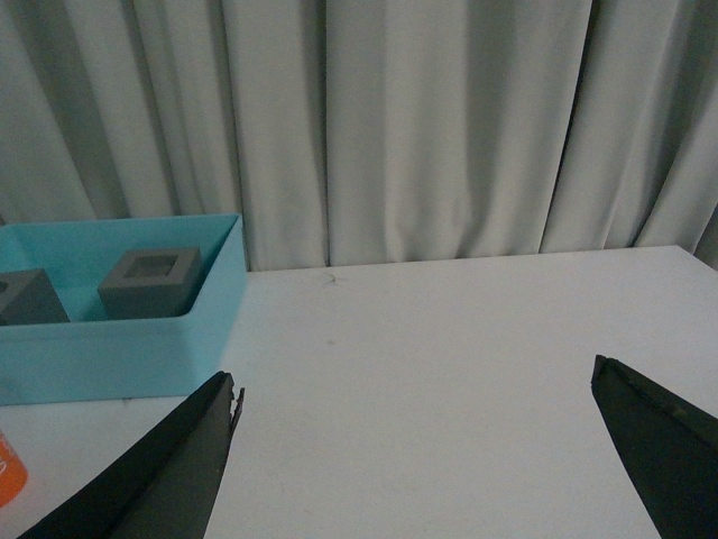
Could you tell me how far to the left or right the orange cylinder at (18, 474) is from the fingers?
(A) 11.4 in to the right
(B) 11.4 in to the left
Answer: (B) 11.4 in to the left
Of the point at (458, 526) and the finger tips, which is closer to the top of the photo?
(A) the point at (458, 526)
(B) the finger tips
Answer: (B) the finger tips
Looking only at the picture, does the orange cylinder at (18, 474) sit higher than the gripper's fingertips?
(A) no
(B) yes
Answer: (A) no
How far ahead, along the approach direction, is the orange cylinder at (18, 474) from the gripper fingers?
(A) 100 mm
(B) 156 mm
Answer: (B) 156 mm
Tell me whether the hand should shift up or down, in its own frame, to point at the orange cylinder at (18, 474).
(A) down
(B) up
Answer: (A) down
